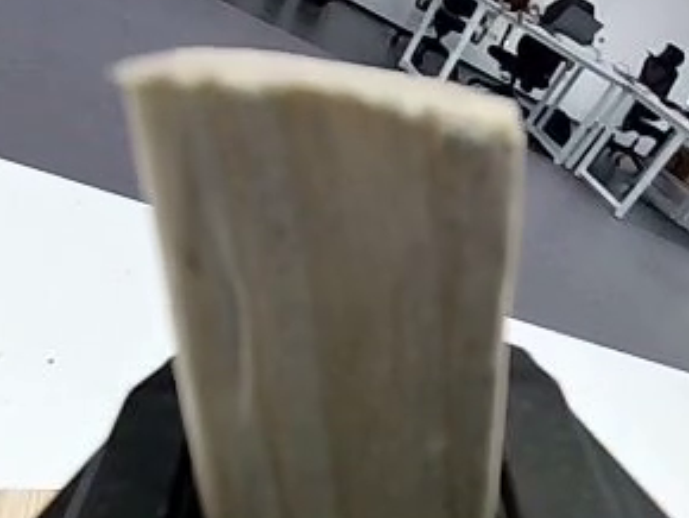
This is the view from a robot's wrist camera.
more distant: the spot at pixel (5, 338) or the spot at pixel (654, 507) ... the spot at pixel (5, 338)
leg (x, y) ... (336, 450)
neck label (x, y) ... not in frame
deeper object, the spot at pixel (1, 407) vs the spot at pixel (96, 462) ... the spot at pixel (1, 407)
